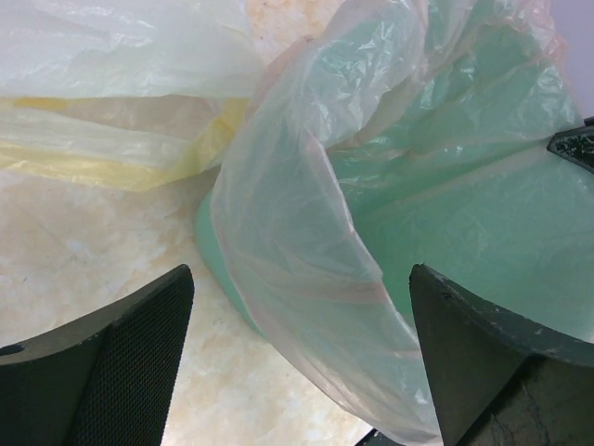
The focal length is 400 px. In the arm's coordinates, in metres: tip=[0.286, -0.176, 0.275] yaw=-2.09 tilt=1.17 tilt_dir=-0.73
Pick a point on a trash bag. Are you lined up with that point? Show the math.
Trash bag: at (392, 172)
Going straight down, the gripper lands at: (248, 288)
Gap right in the image ≈ 0.147 m
Gap up in the image ≈ 0.111 m
Image right, in the arm's axes = (cos(yaw), sin(yaw)) = (cos(-2.09), sin(-2.09)) = (-0.496, -0.868)
Image up, in the arm's axes = (-sin(yaw), cos(yaw)) = (0.868, -0.496)
Move = gap right × image right + gap up × image up = 0.147 × (-0.496, -0.868) + 0.111 × (0.868, -0.496) = (0.023, -0.183) m
Goal = tip + move = (0.286, -0.176) + (0.023, -0.183) = (0.309, -0.359) m
Length of the move = √(0.023² + (-0.183)²) = 0.184 m
Lined up (within 0.02 m)? 0.184 ≥ 0.02, so no
